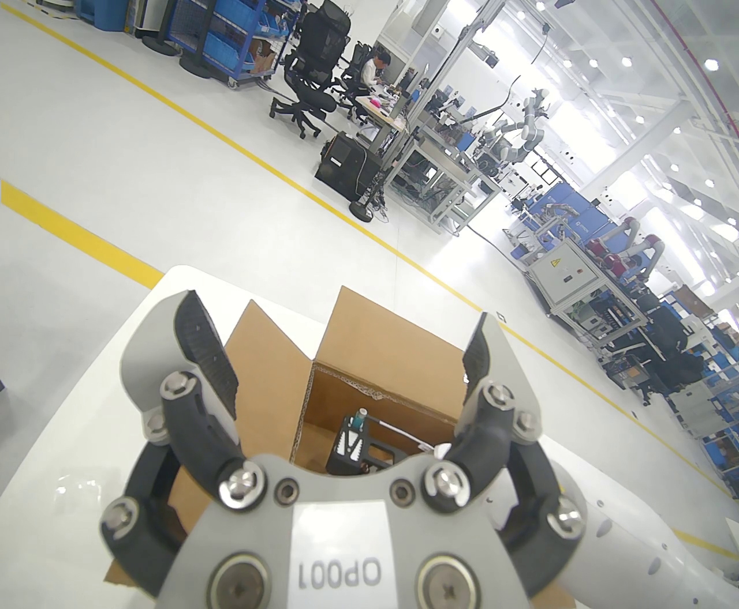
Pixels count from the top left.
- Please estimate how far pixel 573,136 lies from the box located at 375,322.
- about 805 cm
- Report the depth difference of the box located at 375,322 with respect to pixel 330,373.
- about 6 cm
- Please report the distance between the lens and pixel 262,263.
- about 164 cm
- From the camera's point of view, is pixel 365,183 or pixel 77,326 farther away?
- pixel 365,183
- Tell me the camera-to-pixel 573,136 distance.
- about 572 cm
